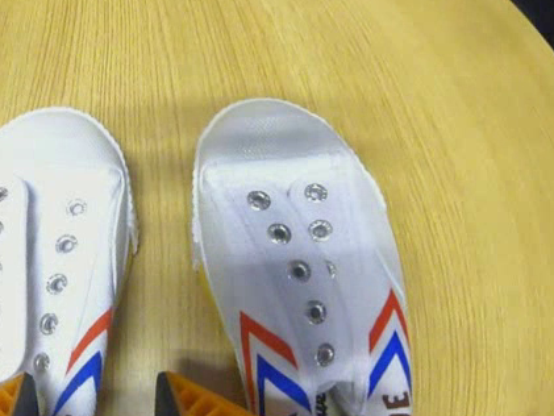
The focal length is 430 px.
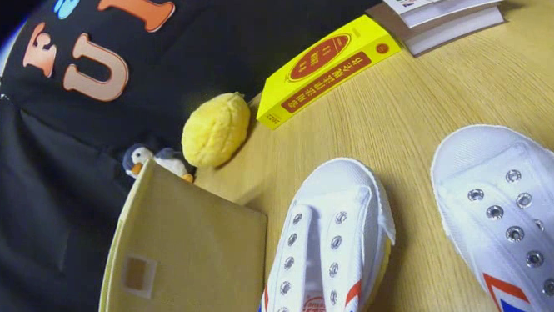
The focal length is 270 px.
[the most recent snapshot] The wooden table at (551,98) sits 142 mm from the camera.
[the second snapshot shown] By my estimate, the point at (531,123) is 149 mm from the camera.
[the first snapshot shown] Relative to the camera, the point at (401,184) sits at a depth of 240 mm.
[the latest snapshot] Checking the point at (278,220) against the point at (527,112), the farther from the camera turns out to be the point at (278,220).
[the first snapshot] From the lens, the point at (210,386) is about 175 mm away.
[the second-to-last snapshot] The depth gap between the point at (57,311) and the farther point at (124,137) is 85 mm.
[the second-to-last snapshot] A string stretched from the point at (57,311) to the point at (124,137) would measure 123 mm.
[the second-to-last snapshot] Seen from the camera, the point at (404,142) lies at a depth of 254 mm.
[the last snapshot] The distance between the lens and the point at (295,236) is 177 mm.
